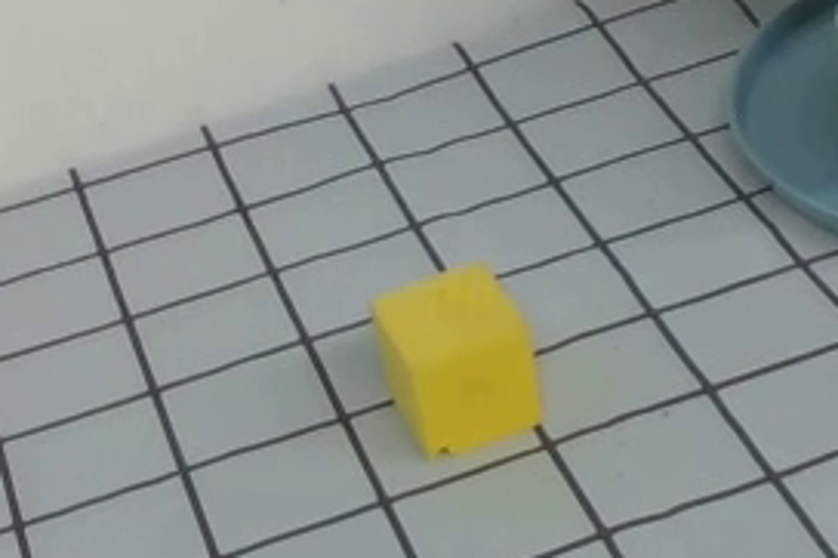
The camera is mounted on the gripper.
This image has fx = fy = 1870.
- the yellow cube width, estimated: 4.2 cm
